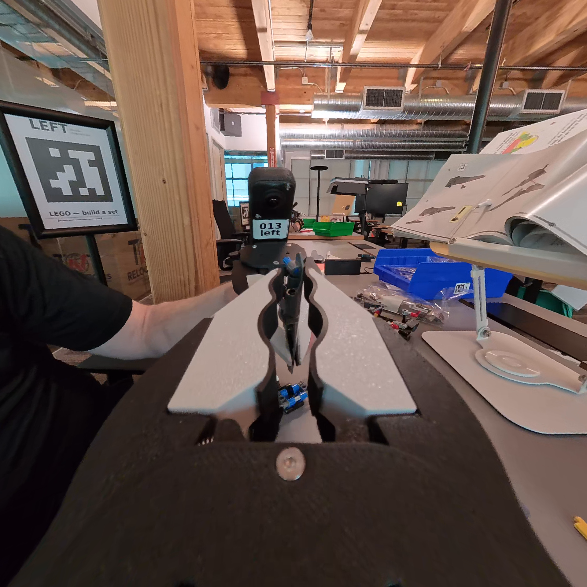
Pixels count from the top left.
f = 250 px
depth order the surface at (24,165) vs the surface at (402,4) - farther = the surface at (402,4)
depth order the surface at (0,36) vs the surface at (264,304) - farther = the surface at (0,36)
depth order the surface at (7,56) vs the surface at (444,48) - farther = the surface at (444,48)
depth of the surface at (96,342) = 0.4m
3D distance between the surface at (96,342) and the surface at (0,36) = 4.2m
